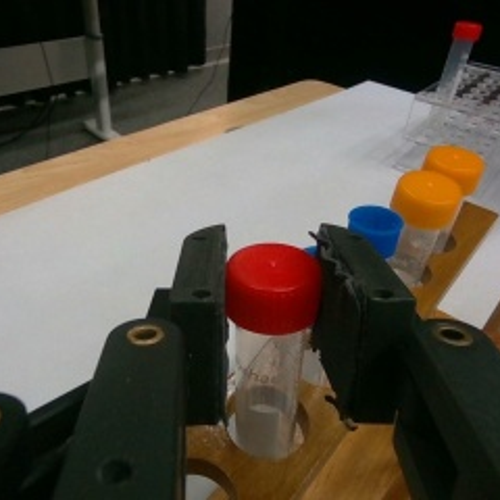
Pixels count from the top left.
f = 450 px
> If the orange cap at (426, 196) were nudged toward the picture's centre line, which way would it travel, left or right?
left
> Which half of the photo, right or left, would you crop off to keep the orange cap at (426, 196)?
left
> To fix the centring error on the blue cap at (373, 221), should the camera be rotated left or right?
right
